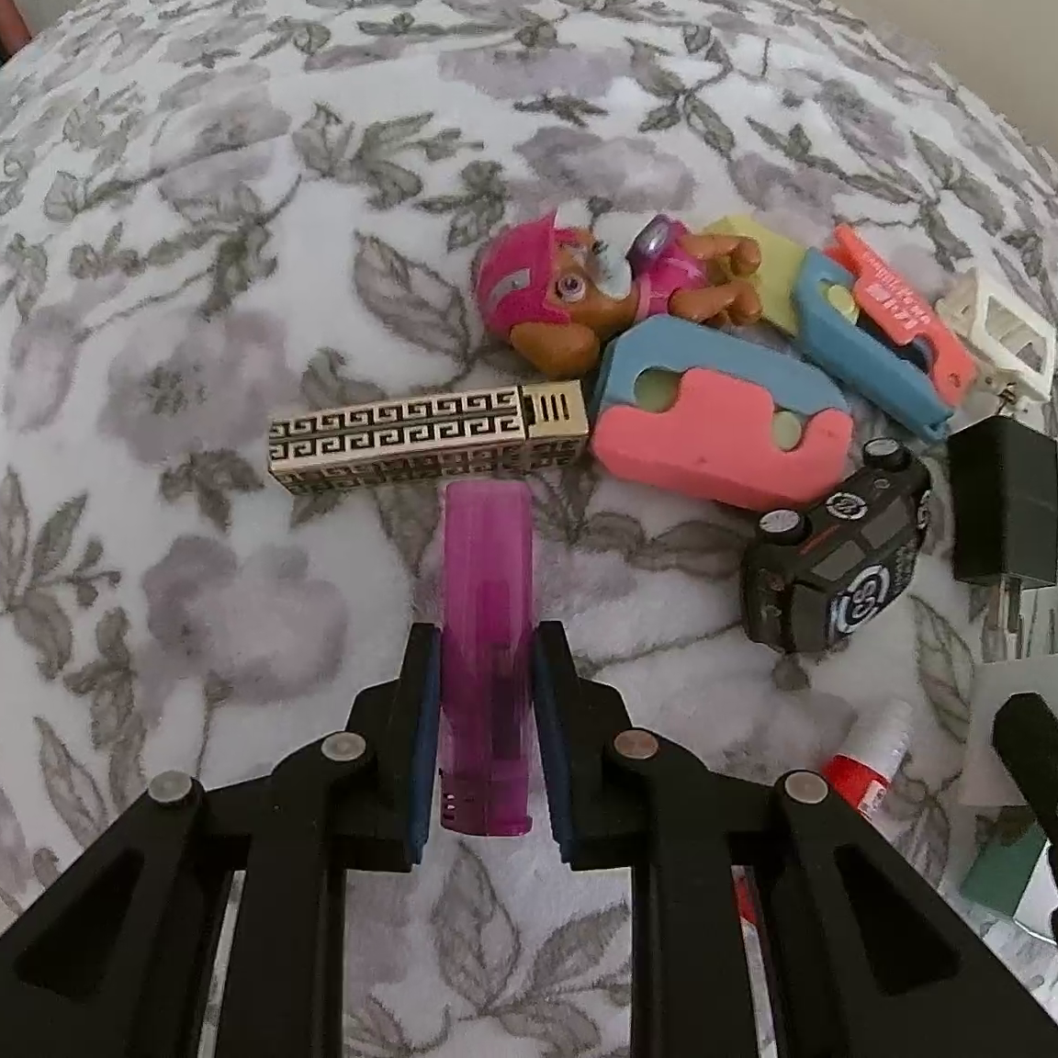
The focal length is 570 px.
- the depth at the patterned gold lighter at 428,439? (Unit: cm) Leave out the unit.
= 13.5
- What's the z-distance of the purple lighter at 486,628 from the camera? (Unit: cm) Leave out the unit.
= 11.7
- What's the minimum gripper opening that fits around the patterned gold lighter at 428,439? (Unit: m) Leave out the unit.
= 0.021
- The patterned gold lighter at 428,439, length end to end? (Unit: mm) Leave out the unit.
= 80
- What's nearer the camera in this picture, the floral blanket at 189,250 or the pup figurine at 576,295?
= pup figurine
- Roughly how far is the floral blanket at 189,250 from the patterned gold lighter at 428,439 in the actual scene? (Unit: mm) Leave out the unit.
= 132
